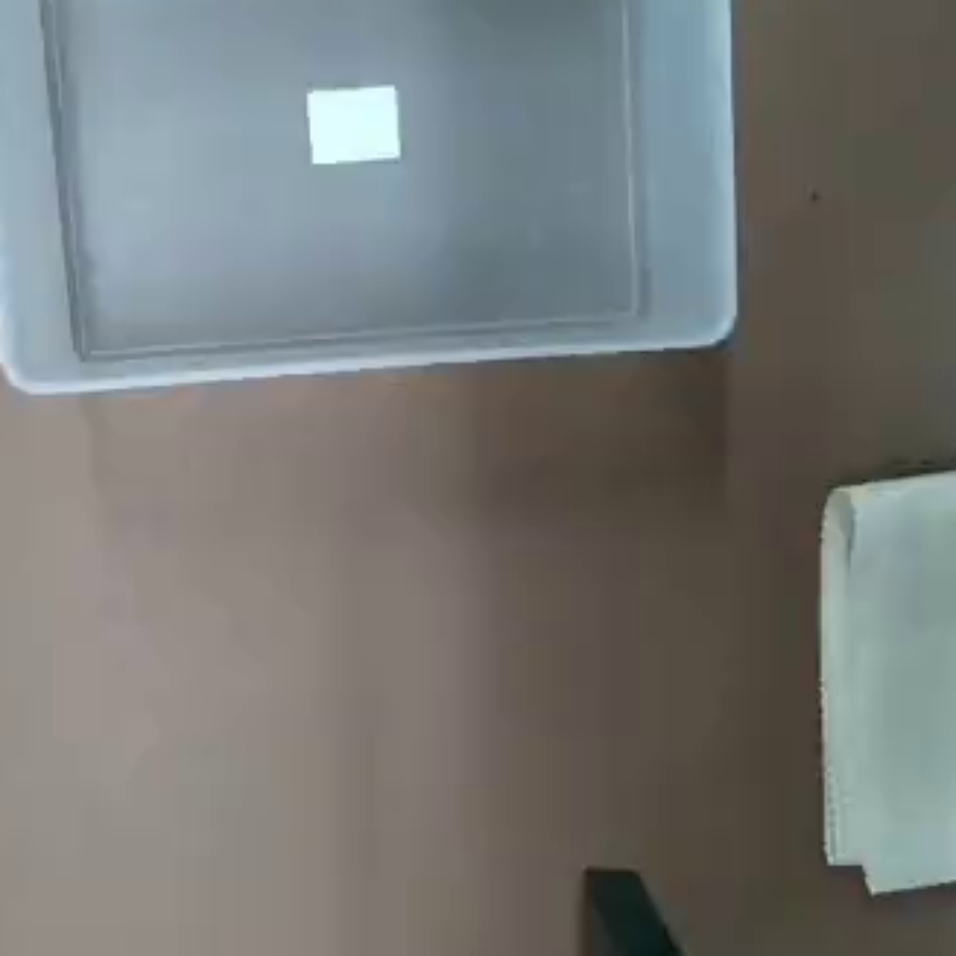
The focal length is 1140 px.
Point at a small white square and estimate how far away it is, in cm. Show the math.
Location: (349, 121)
Edges: (308, 128), (398, 122)
Span in the image = √((398 − 308)² + (128 − 122)²) = 90 px
Physical span ≈ 4.6 cm
Depth = focal length × physical span / span in the image = 1140 × 4.6 / 90 = 58.3 cm
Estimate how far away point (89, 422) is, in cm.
59.9
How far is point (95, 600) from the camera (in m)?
0.612
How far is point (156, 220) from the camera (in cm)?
58.6
